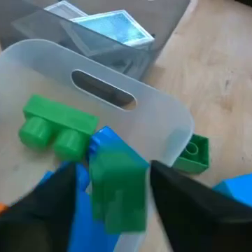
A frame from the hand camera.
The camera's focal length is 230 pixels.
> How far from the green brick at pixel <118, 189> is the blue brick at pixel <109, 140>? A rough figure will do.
4 inches
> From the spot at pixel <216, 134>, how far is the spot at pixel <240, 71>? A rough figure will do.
5 inches
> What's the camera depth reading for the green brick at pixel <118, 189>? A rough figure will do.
4 inches
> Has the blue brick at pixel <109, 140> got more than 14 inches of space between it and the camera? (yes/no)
no
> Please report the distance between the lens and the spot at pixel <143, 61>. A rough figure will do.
8 inches
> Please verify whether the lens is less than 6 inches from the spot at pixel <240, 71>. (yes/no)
no
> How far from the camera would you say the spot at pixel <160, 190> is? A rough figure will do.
4 inches
